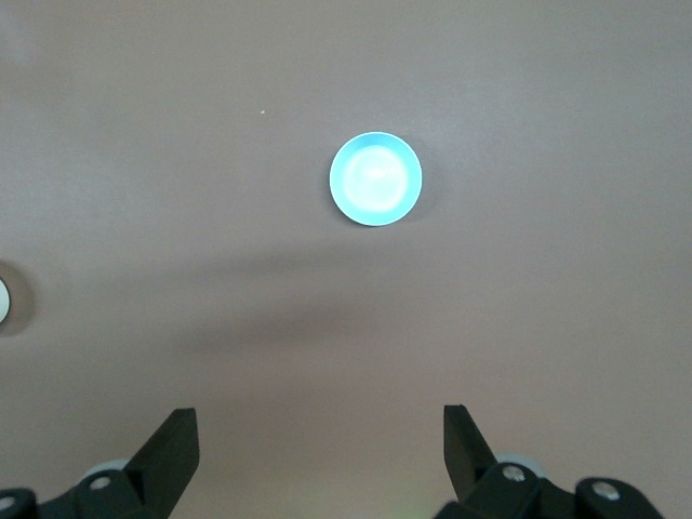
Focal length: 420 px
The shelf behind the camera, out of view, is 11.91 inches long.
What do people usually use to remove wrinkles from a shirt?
A clothes iron
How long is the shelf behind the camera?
11.91 inches
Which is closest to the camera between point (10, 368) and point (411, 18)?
point (411, 18)
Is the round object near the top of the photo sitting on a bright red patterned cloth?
No, it is sitting on a plain greyish-beige surface with no cloth.
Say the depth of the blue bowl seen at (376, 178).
58.4 cm
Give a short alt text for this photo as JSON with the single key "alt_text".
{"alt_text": "View from a gripper above a plain surface with a small round object on it"}
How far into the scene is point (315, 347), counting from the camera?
63.5 cm
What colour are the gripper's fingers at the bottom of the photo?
The gripper's fingers are black.
